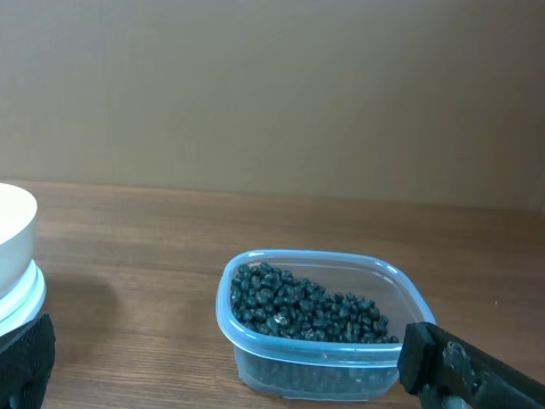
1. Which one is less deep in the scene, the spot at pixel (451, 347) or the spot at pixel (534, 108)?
The nearer one is the spot at pixel (451, 347).
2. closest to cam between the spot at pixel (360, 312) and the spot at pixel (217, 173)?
Going with the spot at pixel (360, 312).
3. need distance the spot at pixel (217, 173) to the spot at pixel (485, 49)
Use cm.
roughly 44.3 cm
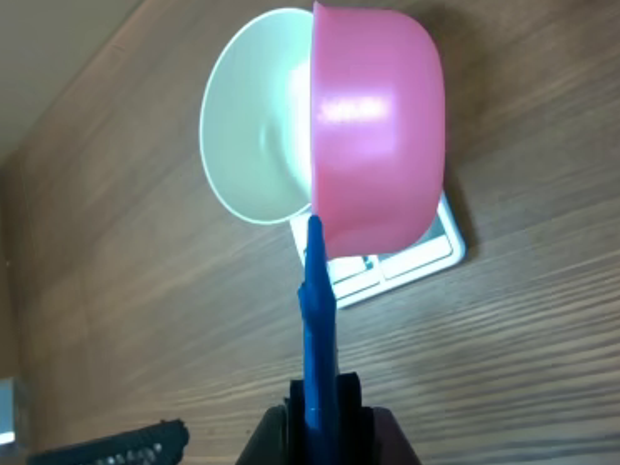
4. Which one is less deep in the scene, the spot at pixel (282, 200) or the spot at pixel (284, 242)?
The nearer one is the spot at pixel (282, 200).
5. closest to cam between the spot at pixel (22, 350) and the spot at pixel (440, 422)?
Going with the spot at pixel (440, 422).
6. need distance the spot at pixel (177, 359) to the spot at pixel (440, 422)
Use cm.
roughly 35.6 cm
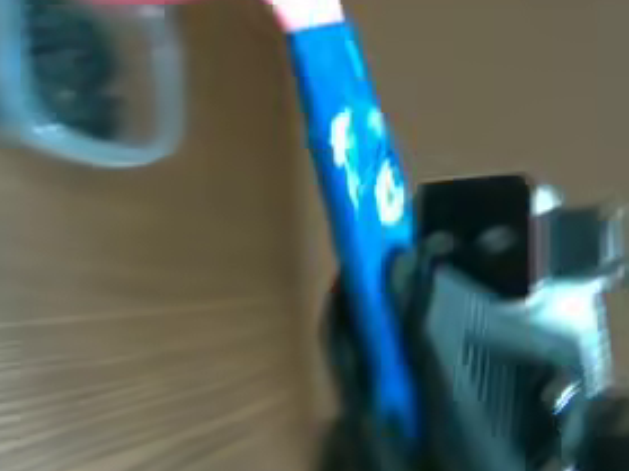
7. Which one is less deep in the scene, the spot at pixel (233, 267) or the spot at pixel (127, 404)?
The nearer one is the spot at pixel (127, 404).
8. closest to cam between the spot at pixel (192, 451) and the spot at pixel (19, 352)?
Going with the spot at pixel (19, 352).
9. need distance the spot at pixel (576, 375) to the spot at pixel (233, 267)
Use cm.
roughly 57.2 cm
